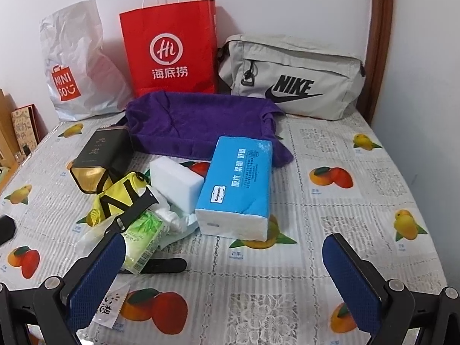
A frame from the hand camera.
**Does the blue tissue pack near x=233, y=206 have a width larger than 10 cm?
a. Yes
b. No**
b.

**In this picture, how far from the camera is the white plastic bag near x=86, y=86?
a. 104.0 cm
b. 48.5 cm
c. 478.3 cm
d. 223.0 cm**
b.

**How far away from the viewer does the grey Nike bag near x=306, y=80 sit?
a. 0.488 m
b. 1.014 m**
a.

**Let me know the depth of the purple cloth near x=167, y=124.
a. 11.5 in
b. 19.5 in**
b.

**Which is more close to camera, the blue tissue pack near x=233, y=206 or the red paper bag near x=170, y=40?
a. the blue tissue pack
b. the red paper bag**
a.

